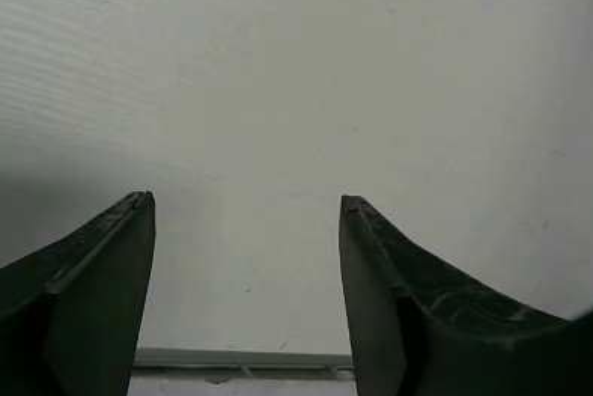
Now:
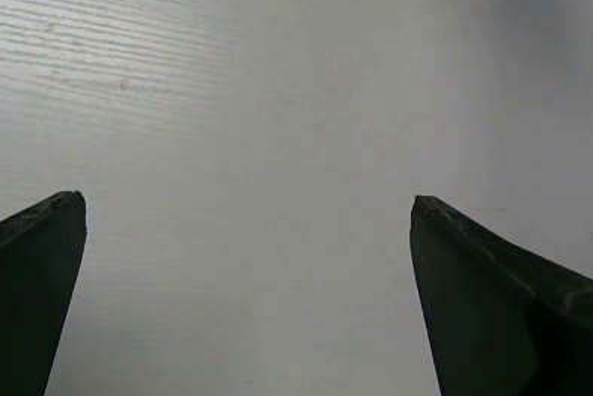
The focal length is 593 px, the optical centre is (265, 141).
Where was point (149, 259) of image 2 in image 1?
[163, 135]
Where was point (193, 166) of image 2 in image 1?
[239, 30]
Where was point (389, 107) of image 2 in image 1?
[479, 8]
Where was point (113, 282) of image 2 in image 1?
[115, 154]
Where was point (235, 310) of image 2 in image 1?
[250, 211]
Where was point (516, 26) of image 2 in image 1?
out of view
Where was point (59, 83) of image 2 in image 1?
out of view
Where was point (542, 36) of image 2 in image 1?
out of view
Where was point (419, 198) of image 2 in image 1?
on the gripper
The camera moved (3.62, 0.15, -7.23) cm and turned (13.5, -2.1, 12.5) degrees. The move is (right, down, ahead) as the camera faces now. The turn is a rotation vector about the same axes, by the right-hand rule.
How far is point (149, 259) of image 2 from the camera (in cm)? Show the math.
In image 1: (163, 135)
Lens distortion: small
Corrected for the turn = (163, 135) rotated by (-13.5, 2.1, -12.5) degrees = (199, 296)
Parallax in x = 199 - 149 = 50 px
Pixels from centre = 199 - 265 = -66 px
Depth = (focal length * move right - pixels from centre * move ahead) / parallax = (593 * 3.62 - (-66) * (-7.23)) / 50 = (2146.66 - 477.18) / 50 = 1669.48 / 50 = 33.4 cm
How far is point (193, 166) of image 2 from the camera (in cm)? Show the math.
In image 1: (239, 30)
Lens distortion: small
Corrected for the turn = (239, 30) rotated by (-13.5, 2.1, -12.5) degrees = (253, 176)
Parallax in x = 253 - 193 = 60 px
Pixels from centre = 253 - 265 = -12 px
Depth = (focal length * move right - pixels from centre * move ahead) / parallax = (593 * 3.62 - (-12) * (-7.23)) / 60 = (2146.66 - 86.76) / 60 = 2059.9 / 60 = 34.3 cm
